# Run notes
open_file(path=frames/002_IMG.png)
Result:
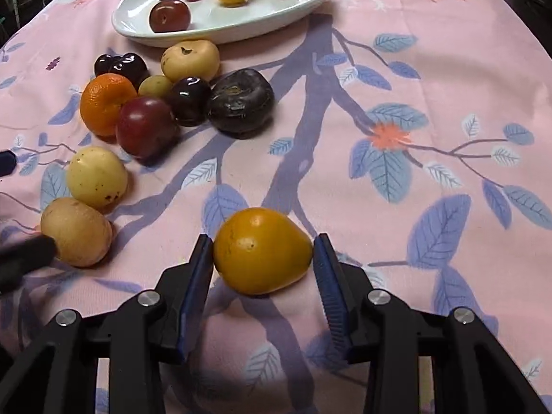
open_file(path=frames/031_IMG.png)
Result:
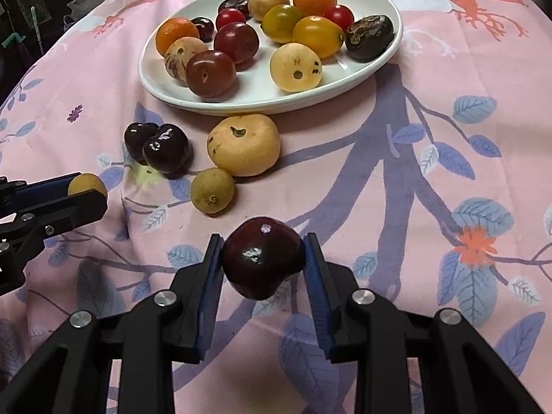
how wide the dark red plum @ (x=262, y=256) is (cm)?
~3.3 centimeters
